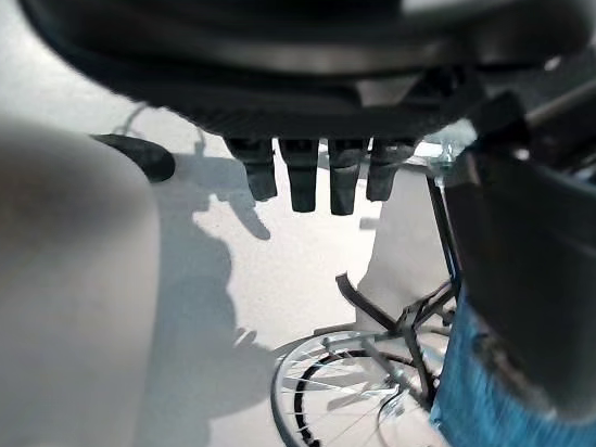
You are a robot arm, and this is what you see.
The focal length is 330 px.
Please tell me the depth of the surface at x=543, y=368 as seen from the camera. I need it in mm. 78 mm
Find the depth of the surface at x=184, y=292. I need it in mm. 635 mm
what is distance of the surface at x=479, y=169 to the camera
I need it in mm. 66 mm
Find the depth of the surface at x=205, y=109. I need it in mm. 68 mm
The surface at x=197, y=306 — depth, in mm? 652 mm
